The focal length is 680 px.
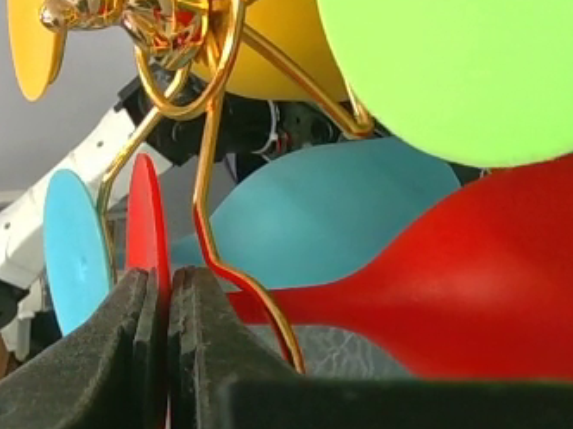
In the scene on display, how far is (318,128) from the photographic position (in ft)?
2.025

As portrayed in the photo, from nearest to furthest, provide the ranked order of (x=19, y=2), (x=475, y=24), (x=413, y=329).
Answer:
1. (x=475, y=24)
2. (x=413, y=329)
3. (x=19, y=2)

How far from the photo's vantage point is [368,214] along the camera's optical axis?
29.8 cm

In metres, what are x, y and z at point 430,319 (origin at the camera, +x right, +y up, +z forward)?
(0.033, -0.025, 0.166)

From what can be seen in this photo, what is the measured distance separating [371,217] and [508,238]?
0.433 ft

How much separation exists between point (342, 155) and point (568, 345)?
167mm

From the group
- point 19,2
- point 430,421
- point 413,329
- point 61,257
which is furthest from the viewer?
point 19,2

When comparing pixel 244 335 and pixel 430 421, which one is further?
pixel 244 335

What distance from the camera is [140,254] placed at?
15.3 cm

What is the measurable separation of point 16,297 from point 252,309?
0.529 metres

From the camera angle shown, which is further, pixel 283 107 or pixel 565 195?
pixel 283 107

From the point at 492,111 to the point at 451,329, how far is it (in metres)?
0.081

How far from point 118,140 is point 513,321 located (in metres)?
0.474

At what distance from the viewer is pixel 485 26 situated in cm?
9.6

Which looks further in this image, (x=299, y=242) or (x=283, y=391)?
(x=299, y=242)

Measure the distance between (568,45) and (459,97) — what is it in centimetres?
1.7

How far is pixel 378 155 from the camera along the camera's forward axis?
31.7 centimetres

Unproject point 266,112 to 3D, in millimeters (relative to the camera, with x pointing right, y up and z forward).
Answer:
(-20, 96, 642)

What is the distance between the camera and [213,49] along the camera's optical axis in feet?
0.647

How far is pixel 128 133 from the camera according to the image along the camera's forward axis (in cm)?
57.9

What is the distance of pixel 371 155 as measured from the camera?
31.6 centimetres

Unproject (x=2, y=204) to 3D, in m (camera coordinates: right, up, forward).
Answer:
(-0.380, 0.014, 0.872)

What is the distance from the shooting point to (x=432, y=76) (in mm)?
104
